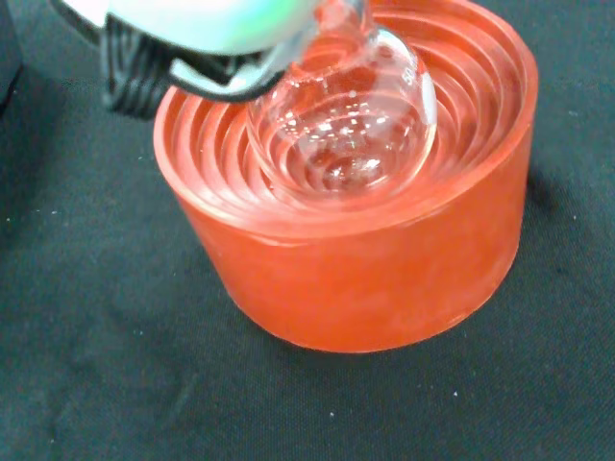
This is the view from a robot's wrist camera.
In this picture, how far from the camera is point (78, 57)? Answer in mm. 286
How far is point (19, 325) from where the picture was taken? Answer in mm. 184
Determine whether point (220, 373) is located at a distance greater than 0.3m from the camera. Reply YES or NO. NO
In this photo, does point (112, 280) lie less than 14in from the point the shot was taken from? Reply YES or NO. YES
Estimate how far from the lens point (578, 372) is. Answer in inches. 5.6
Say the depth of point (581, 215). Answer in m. 0.169
